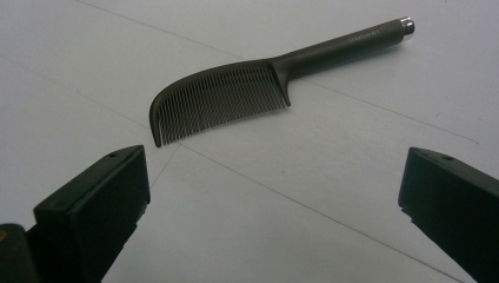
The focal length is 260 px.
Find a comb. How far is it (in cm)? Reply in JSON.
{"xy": [233, 91], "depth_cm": 20.3}
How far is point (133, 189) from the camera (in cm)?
8.2
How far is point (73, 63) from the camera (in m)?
0.238
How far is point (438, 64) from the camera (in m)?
0.206
